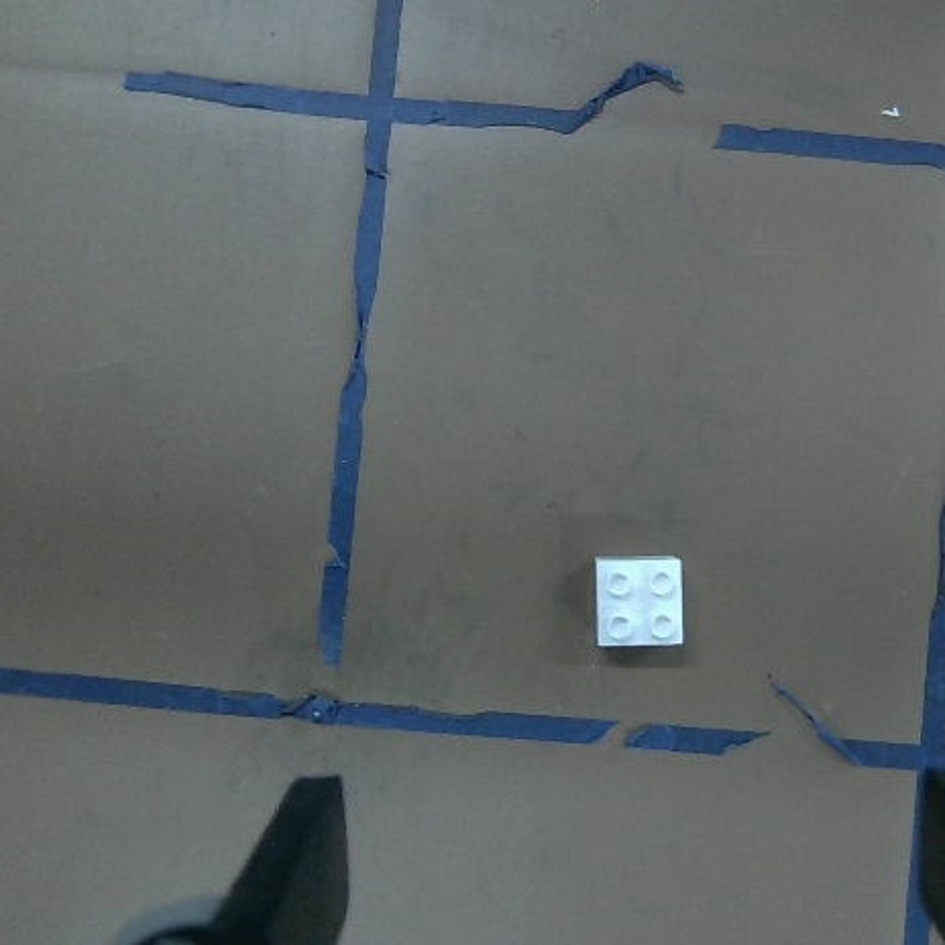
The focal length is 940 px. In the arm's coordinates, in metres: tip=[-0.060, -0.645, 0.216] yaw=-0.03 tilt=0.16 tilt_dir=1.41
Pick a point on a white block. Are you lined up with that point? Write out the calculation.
White block: at (638, 589)
Going straight down, the gripper lands at: (582, 639)
Error right in the image ≈ 0.020 m
Error up in the image ≈ 0.020 m
Image right, in the arm's axes = (cos(yaw), sin(yaw)) = (cos(-0.03), sin(-0.03)) = (1.000, -0.030)
Image up, in the arm's axes = (-sin(yaw), cos(yaw)) = (0.030, 1.000)
Move = error right × image right + error up × image up = 0.020 × (1.000, -0.030) + 0.020 × (0.030, 1.000) = (0.021, 0.019) m
New position = tip + move = (-0.060, -0.645) + (0.021, 0.019) = (-0.039, -0.626) m
Distance to move = √(0.021² + 0.019²) = 0.028 m
Lined up (within 0.02 m)? 0.028 ≥ 0.02, so no
